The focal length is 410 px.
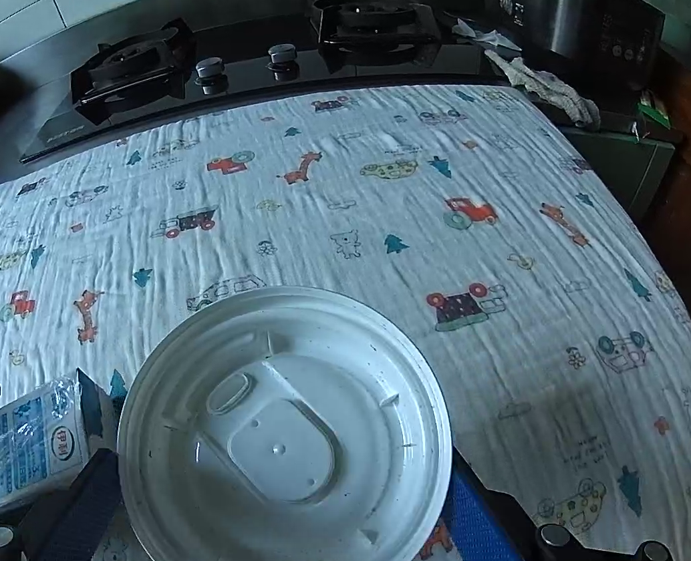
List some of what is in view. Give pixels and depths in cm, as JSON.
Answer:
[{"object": "black gas hob", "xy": [242, 60], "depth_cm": 59.0}, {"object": "round white plastic lid", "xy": [285, 447], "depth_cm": 10.5}]

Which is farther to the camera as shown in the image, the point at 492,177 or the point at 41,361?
the point at 492,177

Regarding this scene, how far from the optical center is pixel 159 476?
0.094 m

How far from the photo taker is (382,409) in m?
0.111

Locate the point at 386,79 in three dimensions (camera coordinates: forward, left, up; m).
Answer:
(0.497, -0.063, 0.266)

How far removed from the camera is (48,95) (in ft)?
2.207

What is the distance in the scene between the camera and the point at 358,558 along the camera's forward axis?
0.292 feet

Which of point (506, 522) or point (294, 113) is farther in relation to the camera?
point (294, 113)

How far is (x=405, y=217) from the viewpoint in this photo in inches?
12.00

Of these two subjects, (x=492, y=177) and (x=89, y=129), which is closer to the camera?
(x=492, y=177)

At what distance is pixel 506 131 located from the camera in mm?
389

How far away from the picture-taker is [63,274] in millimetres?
289

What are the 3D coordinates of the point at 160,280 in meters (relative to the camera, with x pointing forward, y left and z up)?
(0.276, 0.132, 0.002)

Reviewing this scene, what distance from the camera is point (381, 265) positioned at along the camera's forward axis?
27.5cm

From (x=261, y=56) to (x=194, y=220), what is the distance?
428 mm

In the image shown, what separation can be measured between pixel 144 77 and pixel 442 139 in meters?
0.511

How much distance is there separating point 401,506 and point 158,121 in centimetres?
53.2

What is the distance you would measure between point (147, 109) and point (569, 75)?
62.3 cm
